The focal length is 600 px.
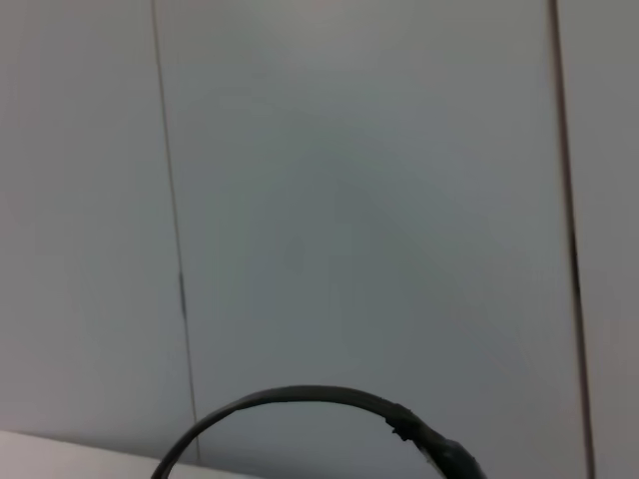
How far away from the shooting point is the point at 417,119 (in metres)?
0.487

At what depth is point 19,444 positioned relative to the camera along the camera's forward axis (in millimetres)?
747

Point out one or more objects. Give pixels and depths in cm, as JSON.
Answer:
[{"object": "handle", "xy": [301, 398], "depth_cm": 57.6}]

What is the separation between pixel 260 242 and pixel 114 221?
20.1 cm

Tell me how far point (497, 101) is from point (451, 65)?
4.7cm

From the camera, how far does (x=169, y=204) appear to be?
0.644m

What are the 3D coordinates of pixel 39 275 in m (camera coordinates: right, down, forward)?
(-0.354, 0.043, 0.752)

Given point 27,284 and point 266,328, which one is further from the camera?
point 27,284

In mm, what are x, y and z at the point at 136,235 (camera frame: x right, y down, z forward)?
(-210, -7, 670)

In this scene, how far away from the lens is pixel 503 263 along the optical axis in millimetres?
461

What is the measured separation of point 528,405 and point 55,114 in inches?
23.68

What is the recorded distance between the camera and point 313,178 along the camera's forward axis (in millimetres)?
549

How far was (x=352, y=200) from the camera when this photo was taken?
1.733 ft

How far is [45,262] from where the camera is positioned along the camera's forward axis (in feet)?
2.444

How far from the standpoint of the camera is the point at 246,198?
0.591m

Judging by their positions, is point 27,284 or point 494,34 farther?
point 27,284

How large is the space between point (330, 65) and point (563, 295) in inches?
10.62

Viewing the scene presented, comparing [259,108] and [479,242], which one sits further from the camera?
[259,108]
